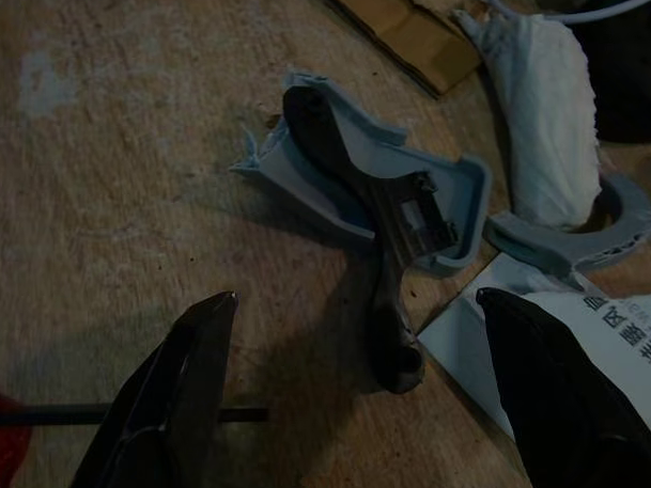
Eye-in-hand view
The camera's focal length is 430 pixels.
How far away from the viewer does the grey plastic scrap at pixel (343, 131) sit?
Approximately 0.16 m

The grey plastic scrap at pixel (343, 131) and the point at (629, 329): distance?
Approximately 0.12 m

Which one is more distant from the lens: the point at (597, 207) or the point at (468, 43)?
The point at (468, 43)

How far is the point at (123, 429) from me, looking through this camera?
Approximately 0.07 m

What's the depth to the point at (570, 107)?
Approximately 0.16 m

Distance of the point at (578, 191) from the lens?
Approximately 0.16 m

